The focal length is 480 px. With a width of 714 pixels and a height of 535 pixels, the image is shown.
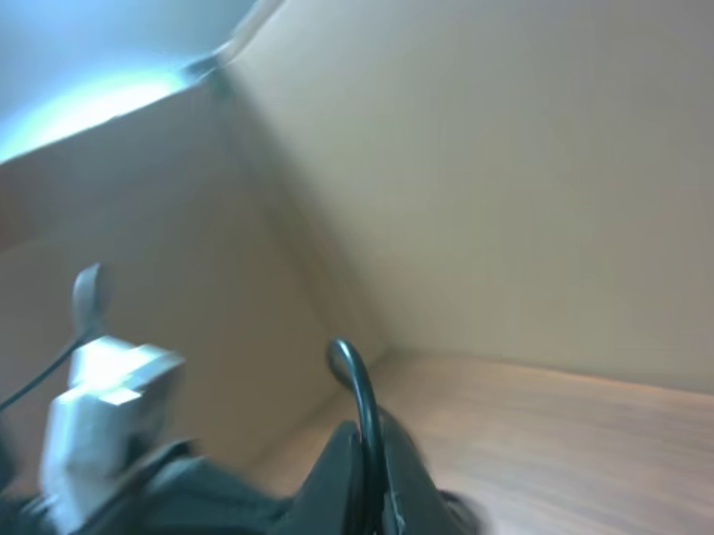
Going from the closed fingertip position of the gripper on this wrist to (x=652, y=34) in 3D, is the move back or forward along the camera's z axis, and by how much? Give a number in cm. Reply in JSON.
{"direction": "forward", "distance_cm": 37.4}

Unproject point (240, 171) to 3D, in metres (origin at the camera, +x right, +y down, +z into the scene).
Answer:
(-0.257, -0.212, 1.073)

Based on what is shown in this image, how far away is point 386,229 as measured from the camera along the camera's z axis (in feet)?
3.23

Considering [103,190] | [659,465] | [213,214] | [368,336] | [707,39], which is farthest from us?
[368,336]

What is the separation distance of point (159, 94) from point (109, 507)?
982 millimetres

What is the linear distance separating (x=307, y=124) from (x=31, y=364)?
68.4 cm

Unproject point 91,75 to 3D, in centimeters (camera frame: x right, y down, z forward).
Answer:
(-93.3, -67.8, 170.9)

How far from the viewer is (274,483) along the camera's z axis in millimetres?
917

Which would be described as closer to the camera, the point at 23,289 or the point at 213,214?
the point at 23,289

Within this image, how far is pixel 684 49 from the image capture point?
455 mm

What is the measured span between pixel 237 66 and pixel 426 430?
2.849ft

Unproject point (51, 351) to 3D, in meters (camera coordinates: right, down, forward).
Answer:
(-0.557, 0.153, 0.890)

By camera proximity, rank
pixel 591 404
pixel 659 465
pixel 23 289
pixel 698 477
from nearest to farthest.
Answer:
pixel 698 477, pixel 659 465, pixel 591 404, pixel 23 289

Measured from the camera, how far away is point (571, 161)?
0.61 meters

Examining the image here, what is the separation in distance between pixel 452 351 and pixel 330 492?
1001 mm

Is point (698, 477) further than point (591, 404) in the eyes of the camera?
No

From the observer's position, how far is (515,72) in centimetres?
60.1

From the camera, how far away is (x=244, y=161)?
1.08 m

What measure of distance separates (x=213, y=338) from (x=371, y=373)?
370mm

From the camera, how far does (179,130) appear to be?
1027mm

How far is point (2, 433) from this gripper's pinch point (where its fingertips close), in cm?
23.0

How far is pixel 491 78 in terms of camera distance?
62.9 cm

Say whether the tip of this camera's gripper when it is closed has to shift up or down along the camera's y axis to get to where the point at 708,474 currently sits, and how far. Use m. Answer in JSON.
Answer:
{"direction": "down", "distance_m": 0.195}

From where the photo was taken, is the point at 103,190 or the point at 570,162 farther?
the point at 103,190

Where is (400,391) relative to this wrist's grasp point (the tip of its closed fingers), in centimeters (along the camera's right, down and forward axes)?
(9.0, 22.4, 90.9)

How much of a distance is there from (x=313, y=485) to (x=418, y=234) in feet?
2.83

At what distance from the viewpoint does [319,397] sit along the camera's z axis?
1.09 metres
